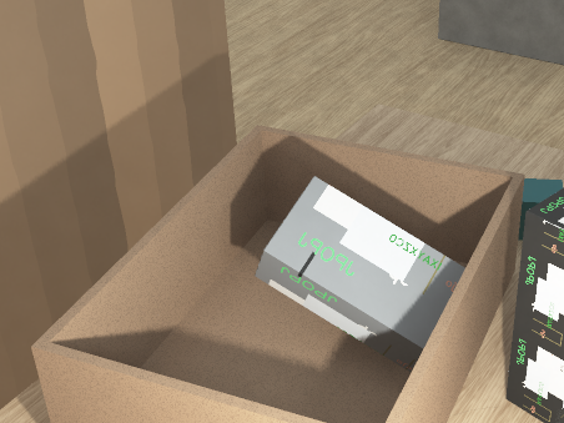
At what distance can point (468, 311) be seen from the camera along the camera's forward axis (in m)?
0.84

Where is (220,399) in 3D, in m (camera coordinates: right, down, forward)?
(-0.045, 0.139, 0.716)

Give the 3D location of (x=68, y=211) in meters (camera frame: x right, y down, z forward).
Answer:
(-0.282, 0.000, 1.300)

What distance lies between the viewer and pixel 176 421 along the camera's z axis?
749 millimetres

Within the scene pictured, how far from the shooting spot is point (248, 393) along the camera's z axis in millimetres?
888

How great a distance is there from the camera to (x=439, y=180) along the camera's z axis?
999 millimetres

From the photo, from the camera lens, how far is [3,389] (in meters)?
1.29

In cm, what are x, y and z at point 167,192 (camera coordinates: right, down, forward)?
(-17.1, -2.8, 147.1)

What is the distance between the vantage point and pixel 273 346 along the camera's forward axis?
941mm

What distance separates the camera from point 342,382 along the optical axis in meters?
0.89

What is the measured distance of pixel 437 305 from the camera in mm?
867

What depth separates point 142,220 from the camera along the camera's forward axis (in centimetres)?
143.9
